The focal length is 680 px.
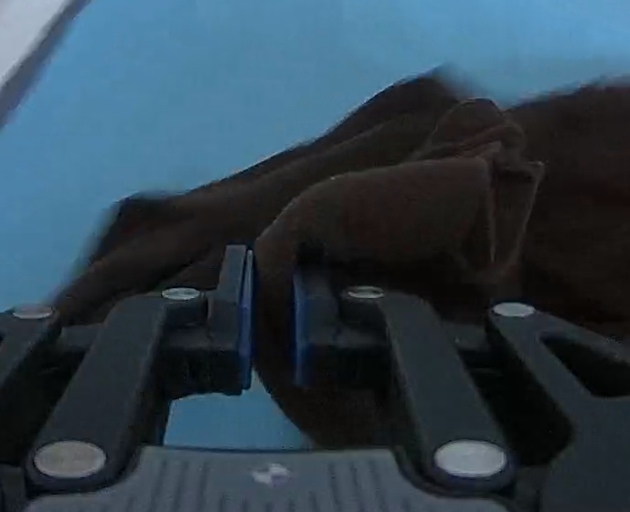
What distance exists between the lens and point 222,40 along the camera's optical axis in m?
0.492

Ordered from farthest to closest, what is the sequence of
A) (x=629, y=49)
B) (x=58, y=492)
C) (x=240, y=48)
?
(x=240, y=48), (x=629, y=49), (x=58, y=492)

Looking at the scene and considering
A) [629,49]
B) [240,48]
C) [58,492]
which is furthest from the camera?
[240,48]

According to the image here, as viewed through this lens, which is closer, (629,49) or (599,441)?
(599,441)

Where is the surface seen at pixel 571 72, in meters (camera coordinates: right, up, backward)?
(0.166, 0.110, -0.403)

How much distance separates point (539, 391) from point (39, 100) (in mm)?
485

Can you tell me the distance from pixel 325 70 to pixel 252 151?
0.088m

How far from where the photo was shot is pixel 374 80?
1.415ft

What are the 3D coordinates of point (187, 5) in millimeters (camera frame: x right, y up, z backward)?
(-107, 209, -539)

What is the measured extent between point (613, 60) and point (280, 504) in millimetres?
422

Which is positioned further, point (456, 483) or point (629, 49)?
point (629, 49)

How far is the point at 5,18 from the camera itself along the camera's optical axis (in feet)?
1.891

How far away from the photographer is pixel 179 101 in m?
0.452

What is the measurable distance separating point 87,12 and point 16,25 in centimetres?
7.3

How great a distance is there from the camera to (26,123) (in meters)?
0.465

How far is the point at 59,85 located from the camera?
1.606 ft

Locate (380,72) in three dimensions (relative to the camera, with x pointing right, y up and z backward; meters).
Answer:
(0.044, 0.119, -0.435)

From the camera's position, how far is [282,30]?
0.490m

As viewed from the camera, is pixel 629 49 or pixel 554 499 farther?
pixel 629 49

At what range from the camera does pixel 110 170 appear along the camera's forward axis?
1.352ft

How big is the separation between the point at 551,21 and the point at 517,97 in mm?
96

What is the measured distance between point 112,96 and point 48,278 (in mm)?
169

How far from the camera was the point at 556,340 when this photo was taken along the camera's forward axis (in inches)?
3.61
